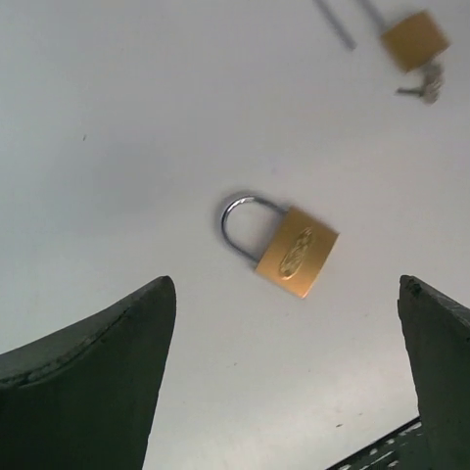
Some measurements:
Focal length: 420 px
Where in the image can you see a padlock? 295,252
